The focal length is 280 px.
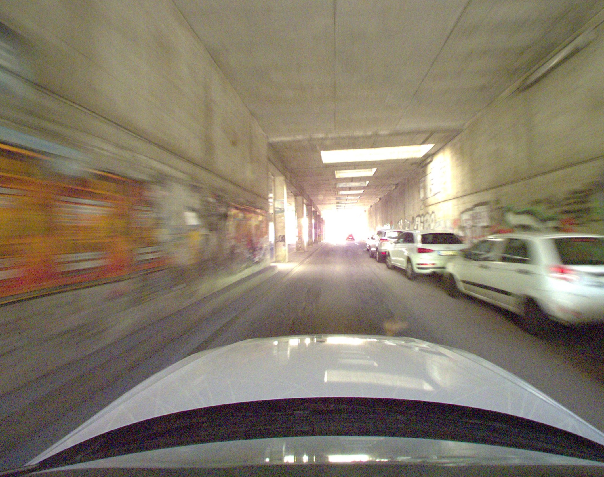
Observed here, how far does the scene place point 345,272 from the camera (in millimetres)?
10314

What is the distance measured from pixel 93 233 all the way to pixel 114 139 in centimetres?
107

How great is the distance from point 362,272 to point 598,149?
7295 mm

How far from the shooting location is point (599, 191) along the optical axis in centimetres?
449

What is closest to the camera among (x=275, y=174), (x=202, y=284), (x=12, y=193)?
(x=12, y=193)

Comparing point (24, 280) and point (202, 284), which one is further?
point (202, 284)

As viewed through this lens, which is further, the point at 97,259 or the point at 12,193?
the point at 97,259

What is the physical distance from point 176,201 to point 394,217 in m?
19.7

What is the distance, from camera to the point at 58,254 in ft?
8.51

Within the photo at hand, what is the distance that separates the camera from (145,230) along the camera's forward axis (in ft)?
12.1

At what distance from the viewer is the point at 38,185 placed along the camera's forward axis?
241cm

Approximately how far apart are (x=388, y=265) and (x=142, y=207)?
949 cm

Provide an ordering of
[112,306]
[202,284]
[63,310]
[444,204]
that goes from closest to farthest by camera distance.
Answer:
[63,310] → [112,306] → [202,284] → [444,204]

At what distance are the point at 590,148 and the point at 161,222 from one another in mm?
7430

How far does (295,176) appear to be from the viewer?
1628 cm

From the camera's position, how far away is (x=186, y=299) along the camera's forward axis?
460 centimetres

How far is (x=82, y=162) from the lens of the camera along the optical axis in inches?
111

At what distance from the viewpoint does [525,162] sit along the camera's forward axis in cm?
632

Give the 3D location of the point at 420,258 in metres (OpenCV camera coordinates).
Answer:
(3.49, 0.58, 7.80)

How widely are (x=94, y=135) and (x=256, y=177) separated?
19.1 ft

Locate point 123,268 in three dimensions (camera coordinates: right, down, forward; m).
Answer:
(-2.00, 0.33, 3.32)

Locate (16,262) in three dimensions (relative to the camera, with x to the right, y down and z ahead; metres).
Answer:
(-2.13, 0.17, 2.28)
